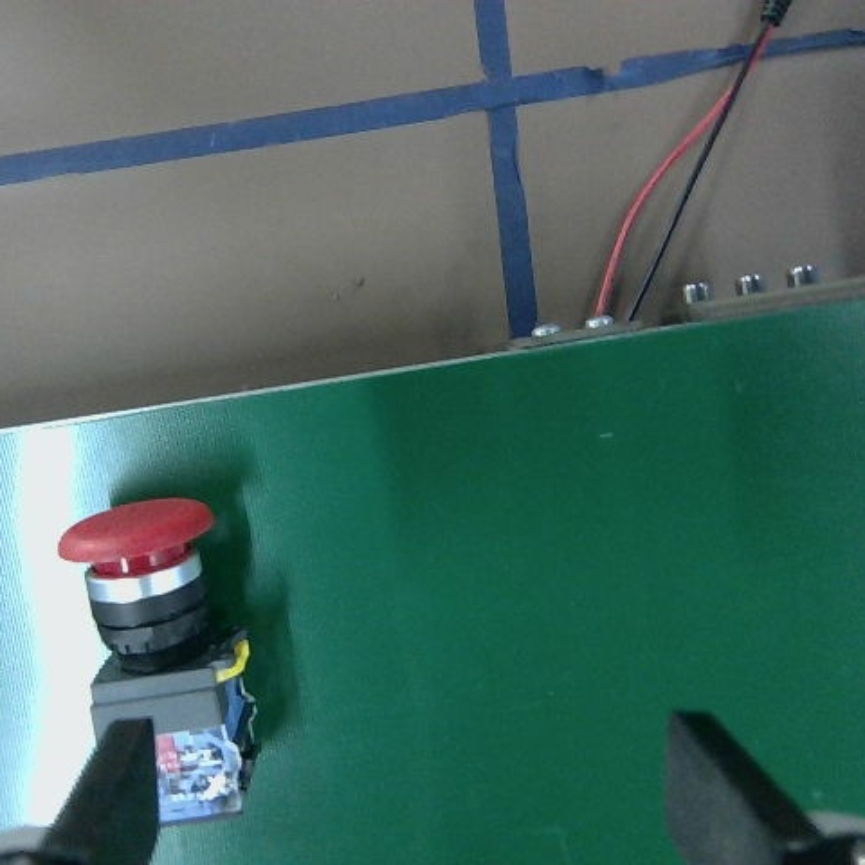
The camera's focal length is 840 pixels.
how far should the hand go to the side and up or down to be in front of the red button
6.4 centimetres to the left, then 2.6 centimetres up
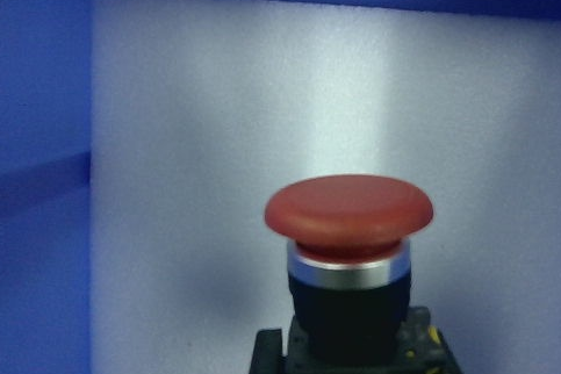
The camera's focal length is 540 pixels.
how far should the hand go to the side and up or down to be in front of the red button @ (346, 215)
0.3 centimetres to the left, then 5.0 centimetres up
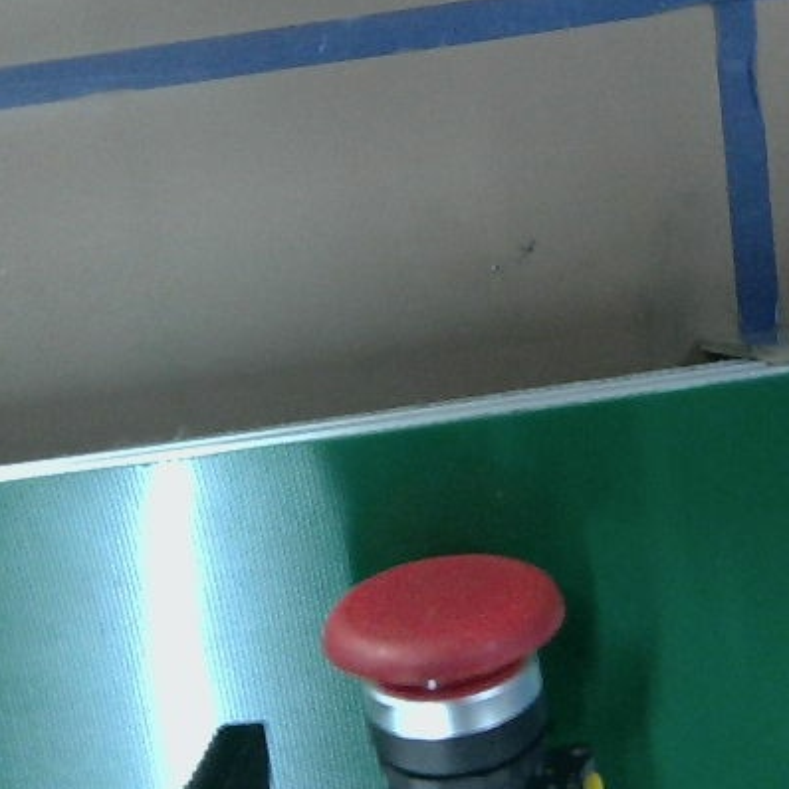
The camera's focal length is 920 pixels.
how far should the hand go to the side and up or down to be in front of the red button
1.7 centimetres to the left, then 2.6 centimetres up
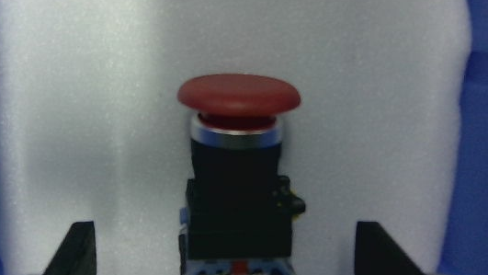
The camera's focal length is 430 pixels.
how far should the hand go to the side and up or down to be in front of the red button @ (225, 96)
0.4 centimetres to the left, then 5.6 centimetres up
